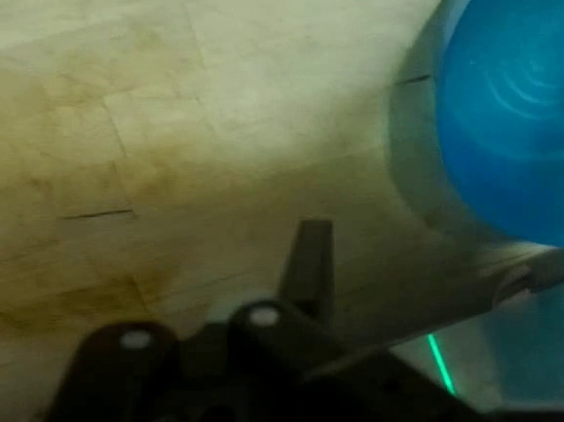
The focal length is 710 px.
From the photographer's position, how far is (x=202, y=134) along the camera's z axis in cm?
25.6

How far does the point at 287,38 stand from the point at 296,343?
0.15 metres

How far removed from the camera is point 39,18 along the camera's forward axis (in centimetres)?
23.4

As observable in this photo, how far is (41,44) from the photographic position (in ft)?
0.78

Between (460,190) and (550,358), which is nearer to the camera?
(550,358)

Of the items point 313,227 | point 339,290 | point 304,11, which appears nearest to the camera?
point 313,227

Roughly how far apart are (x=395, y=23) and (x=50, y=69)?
0.374 feet

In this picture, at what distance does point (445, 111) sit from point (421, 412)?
17.5 cm

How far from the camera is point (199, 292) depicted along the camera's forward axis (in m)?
0.29

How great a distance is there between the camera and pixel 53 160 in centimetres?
25.7

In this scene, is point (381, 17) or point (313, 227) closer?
point (313, 227)

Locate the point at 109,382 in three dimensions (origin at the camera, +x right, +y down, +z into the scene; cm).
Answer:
(-2.3, 2.3, 10.4)

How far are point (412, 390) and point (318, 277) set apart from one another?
44 millimetres

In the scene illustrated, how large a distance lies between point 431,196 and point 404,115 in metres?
0.04

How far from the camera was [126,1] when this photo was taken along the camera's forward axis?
232 millimetres

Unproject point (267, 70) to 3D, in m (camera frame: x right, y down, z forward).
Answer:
(-0.005, -0.048, 0.246)

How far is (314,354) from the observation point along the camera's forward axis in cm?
10.5

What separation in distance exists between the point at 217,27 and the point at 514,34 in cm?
10.3

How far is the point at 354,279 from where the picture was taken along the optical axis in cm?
29.1

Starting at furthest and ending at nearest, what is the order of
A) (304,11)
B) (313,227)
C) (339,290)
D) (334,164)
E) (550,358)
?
(339,290) > (334,164) > (304,11) > (550,358) > (313,227)

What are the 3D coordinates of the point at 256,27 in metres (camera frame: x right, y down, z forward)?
(-0.008, -0.061, 0.238)

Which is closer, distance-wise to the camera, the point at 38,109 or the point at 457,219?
the point at 38,109

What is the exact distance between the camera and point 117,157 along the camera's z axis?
25.8cm
